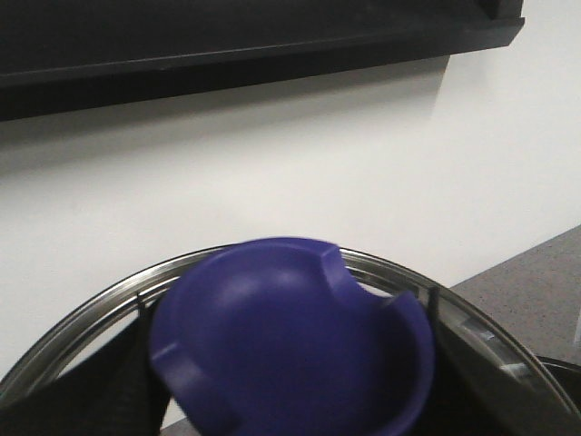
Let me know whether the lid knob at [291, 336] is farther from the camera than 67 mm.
yes
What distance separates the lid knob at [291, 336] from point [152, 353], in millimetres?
34 mm
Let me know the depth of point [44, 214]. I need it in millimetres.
301 mm
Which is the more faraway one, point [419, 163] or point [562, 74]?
point [562, 74]
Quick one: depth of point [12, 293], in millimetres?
307 mm
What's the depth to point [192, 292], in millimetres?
105 mm
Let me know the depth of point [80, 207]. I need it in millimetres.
312 mm
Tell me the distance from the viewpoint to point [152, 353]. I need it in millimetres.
88 mm
